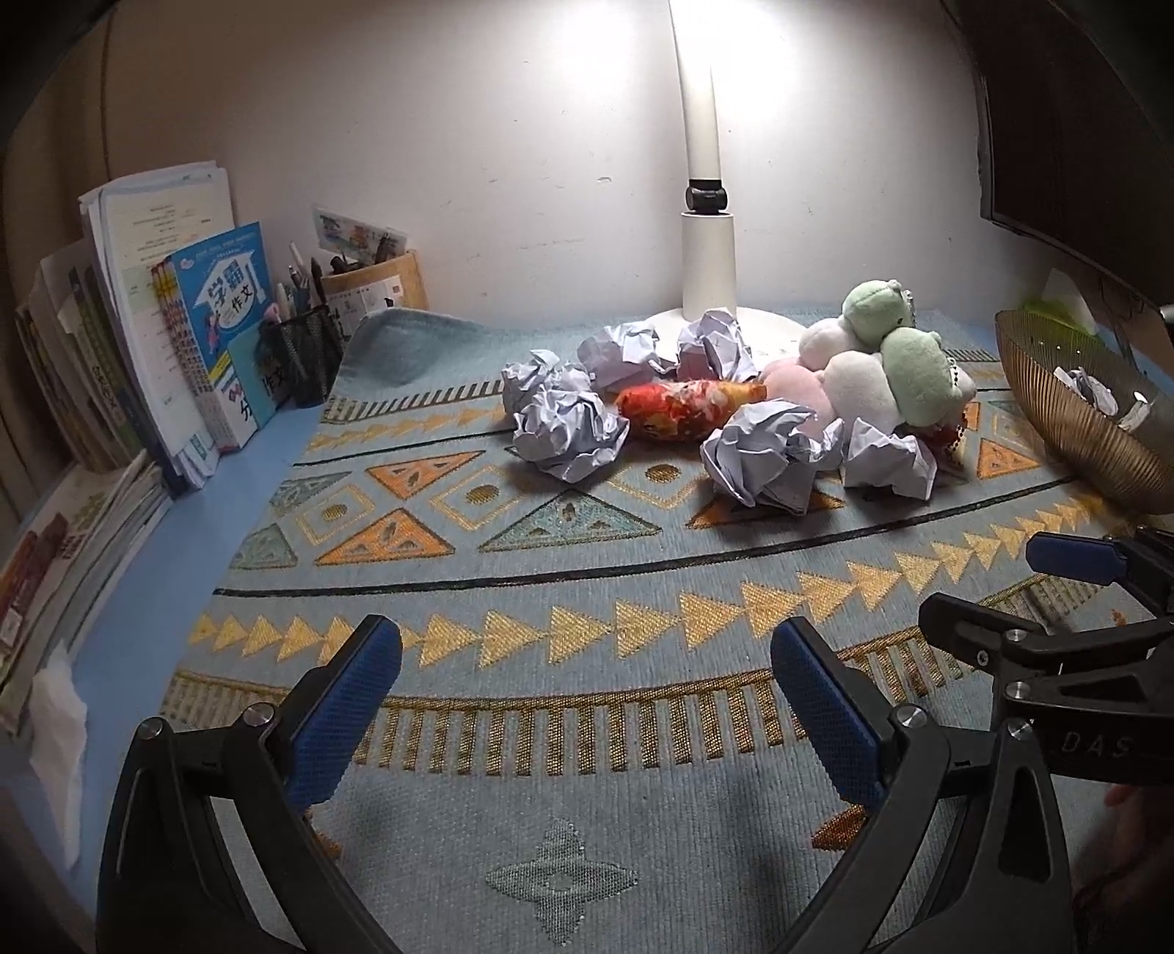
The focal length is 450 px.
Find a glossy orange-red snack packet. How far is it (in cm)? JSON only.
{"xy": [662, 409], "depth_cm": 23.4}
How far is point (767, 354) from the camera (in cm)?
30.8
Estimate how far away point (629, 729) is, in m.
0.135
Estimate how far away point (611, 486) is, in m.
0.236
